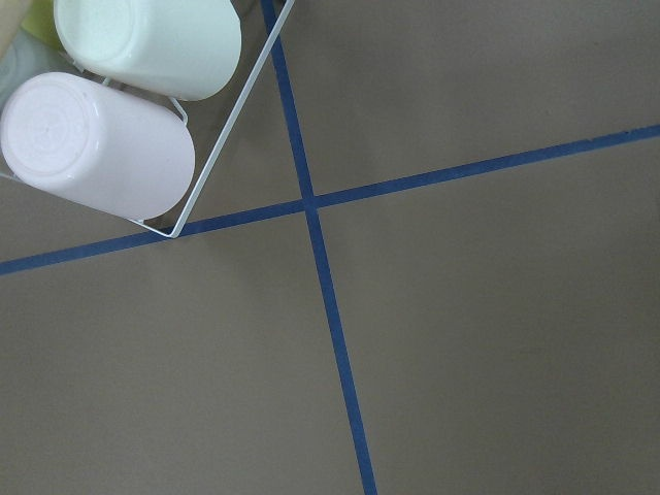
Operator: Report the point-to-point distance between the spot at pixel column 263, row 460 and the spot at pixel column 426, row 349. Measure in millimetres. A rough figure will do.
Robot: 157
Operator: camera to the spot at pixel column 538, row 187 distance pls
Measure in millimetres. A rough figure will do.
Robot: 389
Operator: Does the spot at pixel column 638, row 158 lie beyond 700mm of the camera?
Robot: no
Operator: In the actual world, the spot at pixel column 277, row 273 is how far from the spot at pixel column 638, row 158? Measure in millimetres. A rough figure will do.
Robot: 308
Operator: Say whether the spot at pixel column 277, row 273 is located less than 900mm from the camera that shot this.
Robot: yes
